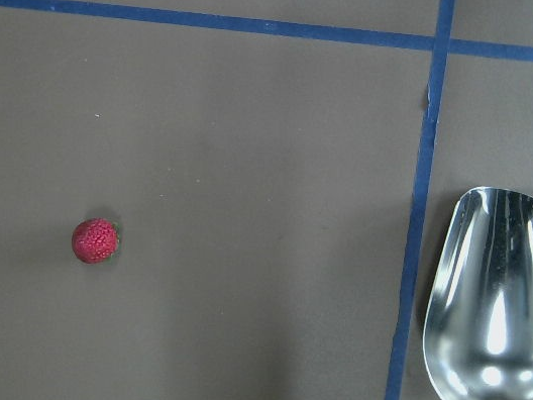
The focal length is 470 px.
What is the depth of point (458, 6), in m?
0.32
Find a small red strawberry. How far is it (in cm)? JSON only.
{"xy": [96, 240], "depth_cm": 32.4}
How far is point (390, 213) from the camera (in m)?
0.33
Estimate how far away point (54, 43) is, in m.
0.35
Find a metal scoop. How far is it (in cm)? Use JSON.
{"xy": [502, 332], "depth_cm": 30.3}
